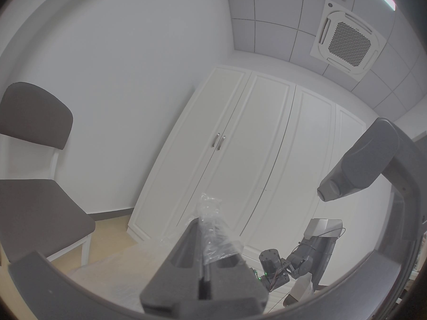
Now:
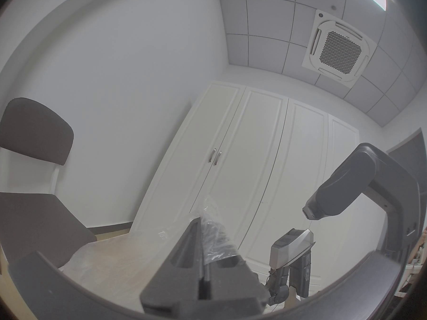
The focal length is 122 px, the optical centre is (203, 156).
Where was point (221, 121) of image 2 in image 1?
[226, 105]
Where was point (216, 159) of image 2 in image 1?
[220, 144]
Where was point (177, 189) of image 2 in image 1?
[178, 174]
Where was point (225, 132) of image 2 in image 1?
[229, 116]
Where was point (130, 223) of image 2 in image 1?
[131, 210]
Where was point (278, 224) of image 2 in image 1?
[281, 213]
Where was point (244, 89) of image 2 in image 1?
[249, 74]
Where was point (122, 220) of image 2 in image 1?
[123, 206]
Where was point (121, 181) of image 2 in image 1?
[122, 167]
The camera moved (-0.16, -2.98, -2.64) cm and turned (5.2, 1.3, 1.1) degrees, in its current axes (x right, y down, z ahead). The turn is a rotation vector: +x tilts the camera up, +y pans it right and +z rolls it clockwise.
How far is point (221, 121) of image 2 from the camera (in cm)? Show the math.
Match in image 1: (226, 105)
Lens distortion: small
Corrected for the turn = (226, 105) rotated by (-5.2, -1.3, -1.1) degrees = (222, 117)
Parallax in y = 117 - 121 = -4 px, too small to triangulate
Depth ~ 94.8 cm
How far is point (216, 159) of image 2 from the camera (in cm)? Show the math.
Match in image 1: (220, 144)
Lens distortion: small
Corrected for the turn = (220, 144) rotated by (-5.2, -1.3, -1.1) degrees = (217, 155)
Parallax in y = 155 - 159 = -4 px, too small to triangulate
Depth ~ 86.1 cm
